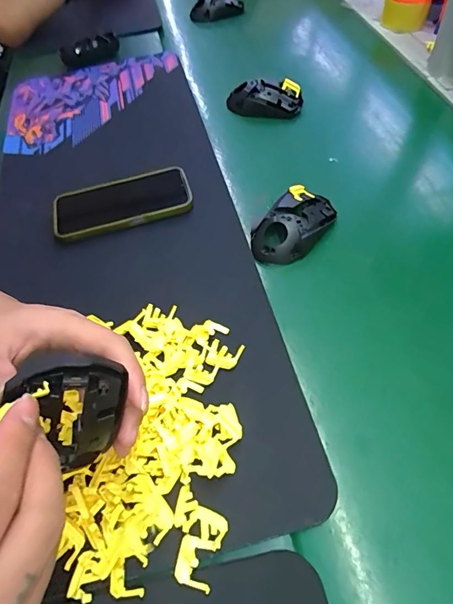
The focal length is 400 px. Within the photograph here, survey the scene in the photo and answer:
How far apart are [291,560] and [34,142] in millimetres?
629

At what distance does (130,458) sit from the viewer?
0.304 meters

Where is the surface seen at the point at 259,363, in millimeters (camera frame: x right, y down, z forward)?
(30, 56, 365)

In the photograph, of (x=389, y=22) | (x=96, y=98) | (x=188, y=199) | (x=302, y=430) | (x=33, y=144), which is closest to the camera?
(x=302, y=430)

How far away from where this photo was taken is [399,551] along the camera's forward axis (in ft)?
1.096

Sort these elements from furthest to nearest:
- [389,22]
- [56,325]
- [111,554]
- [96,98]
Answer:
[389,22], [96,98], [111,554], [56,325]

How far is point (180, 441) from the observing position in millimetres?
308

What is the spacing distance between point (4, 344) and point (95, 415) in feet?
0.257

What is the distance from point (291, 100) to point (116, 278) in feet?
1.233

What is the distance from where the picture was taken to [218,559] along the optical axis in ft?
0.913

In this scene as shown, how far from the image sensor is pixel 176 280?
18.48 inches

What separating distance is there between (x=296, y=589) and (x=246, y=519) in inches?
2.08

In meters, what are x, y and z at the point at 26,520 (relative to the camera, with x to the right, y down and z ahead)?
(-0.077, 0.084, 0.153)

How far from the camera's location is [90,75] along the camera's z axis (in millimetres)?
709

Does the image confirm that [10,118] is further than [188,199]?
Yes

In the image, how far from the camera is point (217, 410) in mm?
325

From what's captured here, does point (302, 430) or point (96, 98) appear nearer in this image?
point (302, 430)

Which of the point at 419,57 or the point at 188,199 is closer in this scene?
the point at 188,199

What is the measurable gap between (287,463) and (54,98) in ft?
2.259

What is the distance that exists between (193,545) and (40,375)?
0.174 metres

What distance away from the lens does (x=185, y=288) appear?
1.519ft

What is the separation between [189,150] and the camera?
545 mm

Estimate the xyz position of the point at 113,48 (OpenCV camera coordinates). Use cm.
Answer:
(-21.3, -47.7, 75.3)
